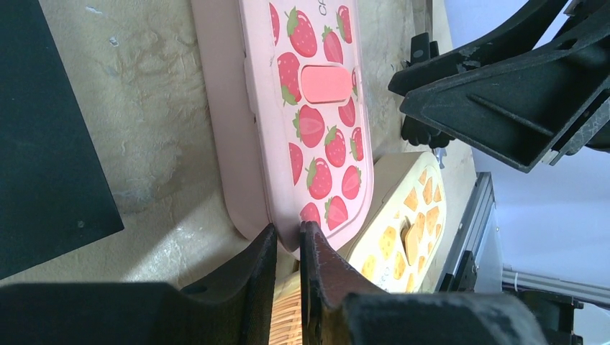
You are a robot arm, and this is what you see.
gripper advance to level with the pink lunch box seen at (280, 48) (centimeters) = 5.8
